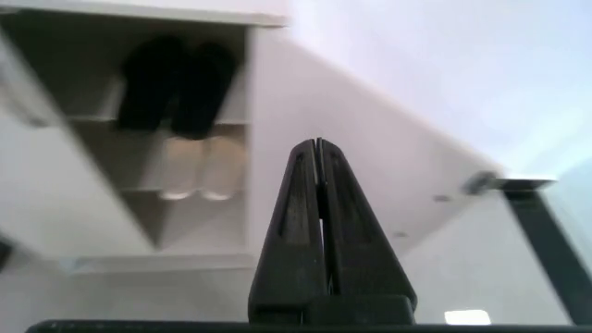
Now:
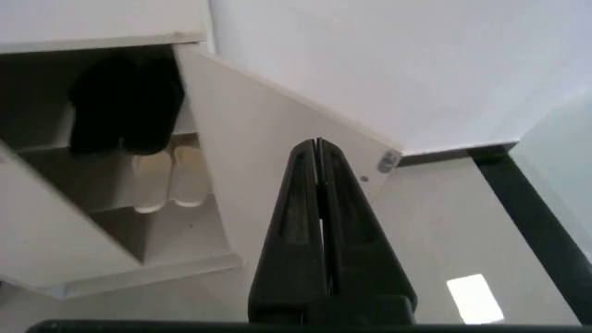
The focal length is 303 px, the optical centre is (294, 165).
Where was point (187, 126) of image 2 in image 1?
[232, 116]
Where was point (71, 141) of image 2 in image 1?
[119, 114]
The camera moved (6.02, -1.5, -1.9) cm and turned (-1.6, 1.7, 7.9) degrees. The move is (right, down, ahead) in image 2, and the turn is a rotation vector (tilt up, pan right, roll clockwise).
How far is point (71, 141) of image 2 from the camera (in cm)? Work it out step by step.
Same point in image 1: (119, 114)
Lens distortion: small
Without the rotation = (119, 114) rotated by (1.6, -1.7, -7.9) degrees = (100, 130)
Disparity in x = 100 − 71 = 29 px
Pixels from centre = 100 − 294 = -194 px
Depth = (focal length × move right − pixels from centre × move ahead) ÷ disparity = (303 × 6.02 − (-194) × (-1.9)) ÷ 29 = (1824.06 − 368.6) ÷ 29 = 1455.46 ÷ 29 = 50.2 cm
